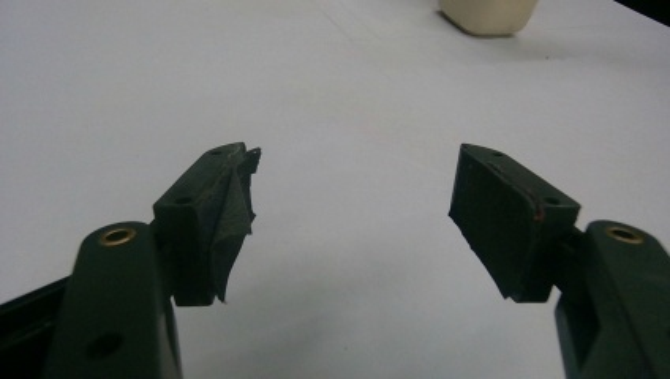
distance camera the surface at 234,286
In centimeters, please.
13.8 centimeters.
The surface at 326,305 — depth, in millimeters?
139 millimeters.
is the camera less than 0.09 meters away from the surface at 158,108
No.
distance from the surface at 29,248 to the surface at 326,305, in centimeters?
12.0 centimeters.
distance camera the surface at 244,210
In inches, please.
4.0 inches.
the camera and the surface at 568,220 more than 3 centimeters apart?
Yes.
